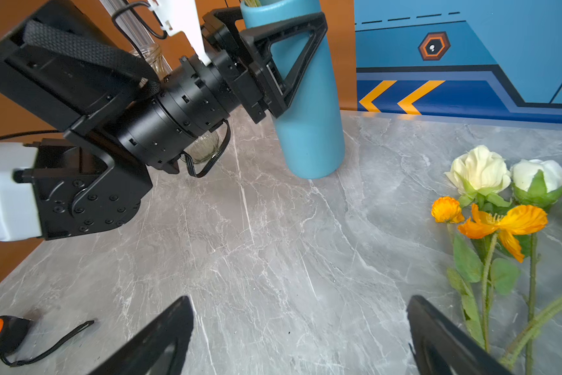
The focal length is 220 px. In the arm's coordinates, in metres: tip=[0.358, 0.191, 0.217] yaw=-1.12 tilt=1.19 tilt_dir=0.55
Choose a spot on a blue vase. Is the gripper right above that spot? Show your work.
Blue vase: pixel (310, 132)
Spot straight below the gripper: (341, 351)
Offset right in the picture: about 0.001 m
Offset up in the picture: about 0.206 m
Picture right, in the arm's axes = (cos(yaw), sin(yaw)) = (cos(-1.12), sin(-1.12)) = (0.436, -0.900)
Picture up, in the arm's axes = (-sin(yaw), cos(yaw)) = (0.900, 0.436)
Move = offset right * picture right + offset up * picture up = 0.001 * (0.436, -0.900) + 0.206 * (0.900, 0.436) = (0.186, 0.089) m
New position = tip + move = (0.358, 0.191) + (0.186, 0.089) = (0.544, 0.280) m
Distance to move = sqrt(0.186^2 + 0.089^2) = 0.206 m
Lined up (within 0.02 m)? 0.206 >= 0.02, so no
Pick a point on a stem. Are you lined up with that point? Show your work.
Stem: pixel (493, 241)
Spot straight below the gripper: (341, 351)
Offset right in the picture: about 0.177 m
Offset up in the picture: about 0.079 m
Picture right, in the arm's axes = (cos(yaw), sin(yaw)) = (cos(-1.12), sin(-1.12)) = (0.436, -0.900)
Picture up, in the arm's axes = (-sin(yaw), cos(yaw)) = (0.900, 0.436)
Move = offset right * picture right + offset up * picture up = 0.177 * (0.436, -0.900) + 0.079 * (0.900, 0.436) = (0.148, -0.125) m
New position = tip + move = (0.358, 0.191) + (0.148, -0.125) = (0.506, 0.066) m
Distance to move = sqrt(0.148^2 + (-0.125)^2) = 0.194 m
Lined up (within 0.02 m)? 0.194 >= 0.02, so no
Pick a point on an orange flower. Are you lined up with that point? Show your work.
Orange flower: pixel (446, 207)
Spot straight below the gripper: (341, 351)
Offset right in the picture: about 0.159 m
Offset up in the picture: about 0.135 m
Picture right, in the arm's axes = (cos(yaw), sin(yaw)) = (cos(-1.12), sin(-1.12)) = (0.436, -0.900)
Picture up, in the arm's axes = (-sin(yaw), cos(yaw)) = (0.900, 0.436)
Move = offset right * picture right + offset up * picture up = 0.159 * (0.436, -0.900) + 0.135 * (0.900, 0.436) = (0.191, -0.084) m
New position = tip + move = (0.358, 0.191) + (0.191, -0.084) = (0.549, 0.107) m
Distance to move = sqrt(0.191^2 + (-0.084)^2) = 0.209 m
Lined up (within 0.02 m)? 0.209 >= 0.02, so no
